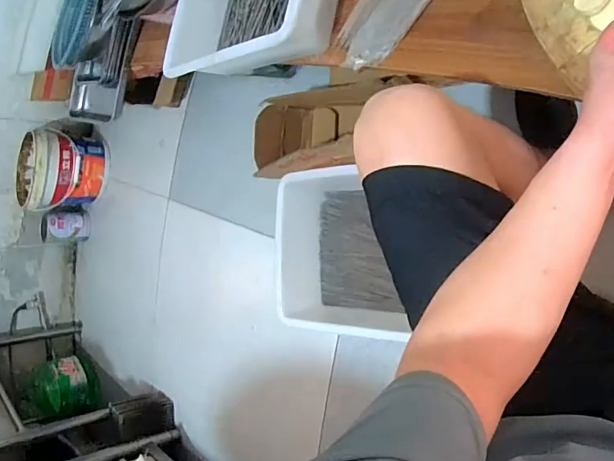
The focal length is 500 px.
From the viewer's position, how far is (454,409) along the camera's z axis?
0.938 ft

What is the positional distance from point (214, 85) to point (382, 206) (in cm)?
109.0

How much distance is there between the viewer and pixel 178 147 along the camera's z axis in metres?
1.540

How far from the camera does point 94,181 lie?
1784 millimetres

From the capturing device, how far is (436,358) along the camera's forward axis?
32.3 centimetres

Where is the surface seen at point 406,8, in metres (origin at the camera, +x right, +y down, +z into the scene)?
(0.121, -0.323, 0.660)

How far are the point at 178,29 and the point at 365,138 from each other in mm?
551

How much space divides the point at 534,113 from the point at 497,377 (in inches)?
22.30

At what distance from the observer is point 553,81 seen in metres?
0.522

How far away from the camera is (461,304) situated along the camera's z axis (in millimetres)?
328

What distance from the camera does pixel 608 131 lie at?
303 mm

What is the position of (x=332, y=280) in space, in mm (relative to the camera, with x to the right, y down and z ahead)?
(58, 113, 1128)

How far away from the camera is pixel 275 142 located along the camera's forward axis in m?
1.066

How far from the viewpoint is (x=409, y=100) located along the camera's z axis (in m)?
0.443

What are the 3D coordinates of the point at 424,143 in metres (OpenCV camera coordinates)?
(0.103, -0.080, 0.439)

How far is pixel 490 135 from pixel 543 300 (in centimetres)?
23.8

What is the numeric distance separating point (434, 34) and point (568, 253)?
42.2cm
